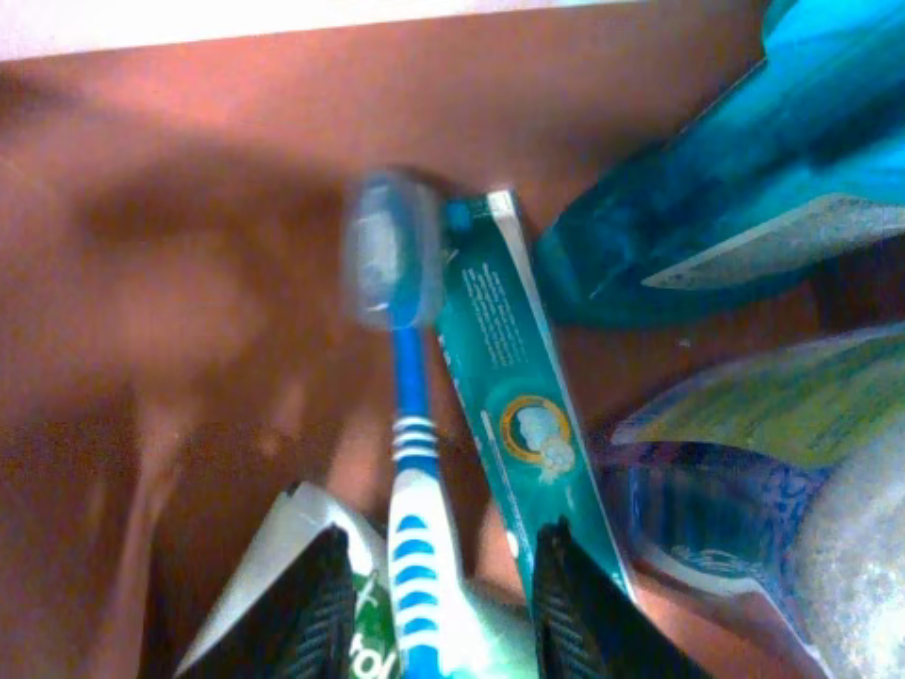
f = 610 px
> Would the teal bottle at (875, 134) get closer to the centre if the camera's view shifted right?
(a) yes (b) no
(a) yes
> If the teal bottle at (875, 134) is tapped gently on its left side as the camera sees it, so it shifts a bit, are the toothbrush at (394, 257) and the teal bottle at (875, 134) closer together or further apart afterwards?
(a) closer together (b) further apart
(b) further apart
